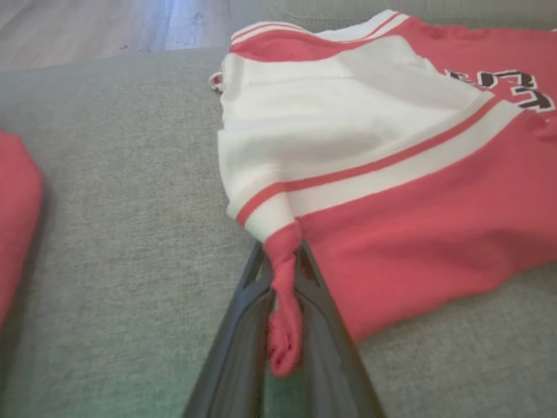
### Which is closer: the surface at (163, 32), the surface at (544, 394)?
The surface at (544, 394), I think.

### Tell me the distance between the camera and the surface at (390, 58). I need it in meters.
It's 0.176 m away.

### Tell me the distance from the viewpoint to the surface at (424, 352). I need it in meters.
0.087 m from the camera.

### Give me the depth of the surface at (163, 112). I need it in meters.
The camera is 0.162 m from the surface at (163, 112).

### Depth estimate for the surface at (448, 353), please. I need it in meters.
Around 0.087 m.

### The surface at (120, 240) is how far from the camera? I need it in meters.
The camera is 0.109 m from the surface at (120, 240).

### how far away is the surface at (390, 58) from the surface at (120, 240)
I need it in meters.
I'd say 0.180 m.

